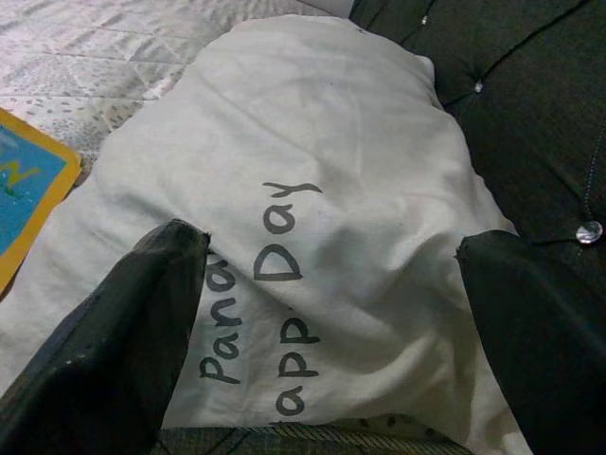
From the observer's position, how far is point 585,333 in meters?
0.060

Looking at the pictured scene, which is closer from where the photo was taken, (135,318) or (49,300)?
(135,318)

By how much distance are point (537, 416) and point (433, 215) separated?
0.113 metres

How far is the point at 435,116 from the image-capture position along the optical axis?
33.5 cm

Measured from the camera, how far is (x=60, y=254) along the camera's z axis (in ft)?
0.715

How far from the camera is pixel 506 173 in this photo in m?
0.378

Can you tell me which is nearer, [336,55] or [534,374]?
[534,374]

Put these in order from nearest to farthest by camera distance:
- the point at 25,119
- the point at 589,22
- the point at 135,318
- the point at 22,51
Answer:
the point at 135,318 → the point at 589,22 → the point at 25,119 → the point at 22,51

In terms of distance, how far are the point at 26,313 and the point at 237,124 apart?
0.160 meters

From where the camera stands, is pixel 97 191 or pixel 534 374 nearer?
pixel 534 374

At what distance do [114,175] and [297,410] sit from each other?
168mm

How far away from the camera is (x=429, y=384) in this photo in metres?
0.210

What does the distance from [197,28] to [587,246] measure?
2.466 feet

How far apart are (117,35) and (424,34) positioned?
496 millimetres

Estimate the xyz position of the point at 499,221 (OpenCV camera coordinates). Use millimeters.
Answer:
(127, -3, 250)

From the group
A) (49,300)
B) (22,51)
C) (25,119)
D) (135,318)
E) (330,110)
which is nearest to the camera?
(135,318)

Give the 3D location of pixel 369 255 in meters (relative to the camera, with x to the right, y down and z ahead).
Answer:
(0.030, 0.013, 0.173)

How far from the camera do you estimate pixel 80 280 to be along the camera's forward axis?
208 mm

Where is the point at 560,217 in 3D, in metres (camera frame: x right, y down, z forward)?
(0.205, -0.006, 0.309)

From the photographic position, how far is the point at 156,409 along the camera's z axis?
0.072 metres

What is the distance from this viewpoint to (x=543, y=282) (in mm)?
70

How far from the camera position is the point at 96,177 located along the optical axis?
23.6 centimetres

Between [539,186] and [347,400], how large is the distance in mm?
258
